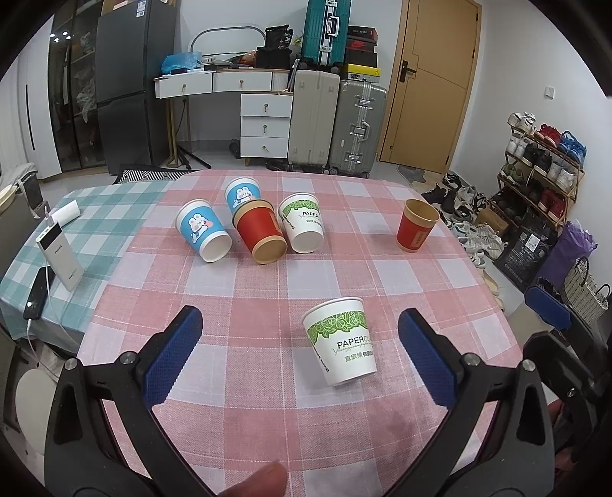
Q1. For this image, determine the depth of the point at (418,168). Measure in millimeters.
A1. 2350

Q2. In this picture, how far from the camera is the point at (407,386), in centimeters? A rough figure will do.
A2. 23

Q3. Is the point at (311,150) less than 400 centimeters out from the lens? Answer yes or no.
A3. Yes

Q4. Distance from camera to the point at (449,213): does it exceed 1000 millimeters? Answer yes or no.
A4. Yes

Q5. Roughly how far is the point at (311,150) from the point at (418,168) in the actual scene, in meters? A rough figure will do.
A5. 1.45

